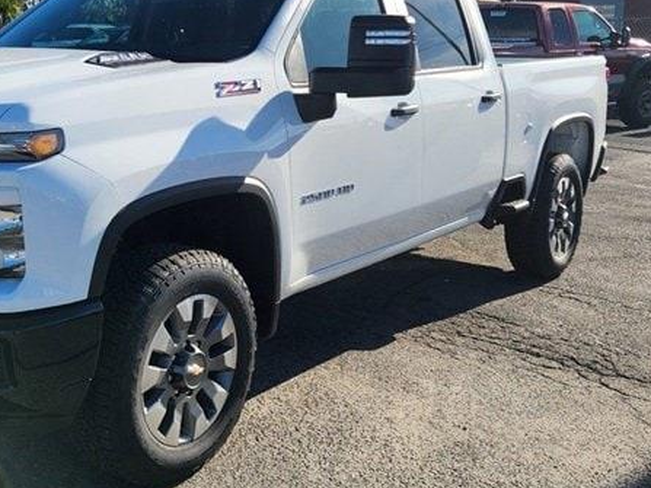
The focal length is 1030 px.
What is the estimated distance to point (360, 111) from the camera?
451 centimetres

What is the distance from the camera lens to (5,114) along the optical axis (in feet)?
9.99

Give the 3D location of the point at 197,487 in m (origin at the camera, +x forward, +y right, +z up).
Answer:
(3.75, -0.47, -0.88)

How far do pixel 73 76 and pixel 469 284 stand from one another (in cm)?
375

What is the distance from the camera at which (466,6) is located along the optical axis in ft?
19.1

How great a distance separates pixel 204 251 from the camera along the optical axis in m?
3.73

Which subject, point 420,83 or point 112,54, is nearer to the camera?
point 112,54

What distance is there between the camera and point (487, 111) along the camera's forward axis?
5679 mm

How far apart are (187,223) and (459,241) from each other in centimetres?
434

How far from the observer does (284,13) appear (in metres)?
4.26

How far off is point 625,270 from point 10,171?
5.11m

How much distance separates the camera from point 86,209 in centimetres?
316

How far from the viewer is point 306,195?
13.8 ft

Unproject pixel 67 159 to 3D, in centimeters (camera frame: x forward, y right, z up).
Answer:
(314, -80, 26)

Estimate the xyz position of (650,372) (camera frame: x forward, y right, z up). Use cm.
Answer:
(517, 155, -61)

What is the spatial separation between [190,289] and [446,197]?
217 cm

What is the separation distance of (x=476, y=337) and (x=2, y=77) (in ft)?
10.2

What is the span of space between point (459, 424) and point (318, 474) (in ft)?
2.62

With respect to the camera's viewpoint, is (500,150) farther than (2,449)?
Yes

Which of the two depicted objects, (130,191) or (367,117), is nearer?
(130,191)

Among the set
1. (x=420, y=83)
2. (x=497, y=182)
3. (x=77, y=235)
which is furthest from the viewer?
(x=497, y=182)

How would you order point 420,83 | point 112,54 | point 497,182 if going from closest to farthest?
point 112,54, point 420,83, point 497,182

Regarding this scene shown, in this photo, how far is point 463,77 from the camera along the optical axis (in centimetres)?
549
